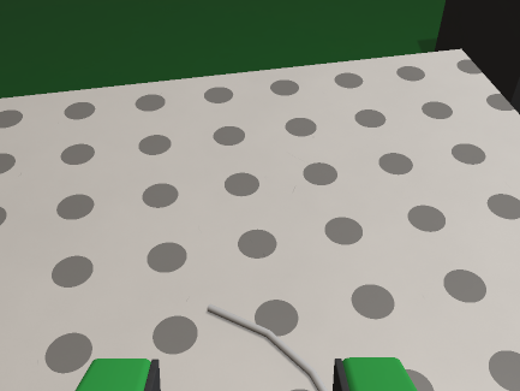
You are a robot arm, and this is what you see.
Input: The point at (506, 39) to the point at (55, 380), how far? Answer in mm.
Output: About 1358 mm apart.
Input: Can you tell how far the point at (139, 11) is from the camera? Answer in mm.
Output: 2068 mm or so.
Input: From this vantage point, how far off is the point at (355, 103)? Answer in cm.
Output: Roughly 40.9 cm from the viewpoint.
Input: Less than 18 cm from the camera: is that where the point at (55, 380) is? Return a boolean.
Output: false
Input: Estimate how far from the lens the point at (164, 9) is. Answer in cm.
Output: Roughly 208.1 cm.
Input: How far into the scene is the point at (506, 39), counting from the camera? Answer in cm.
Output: That's 135.8 cm.
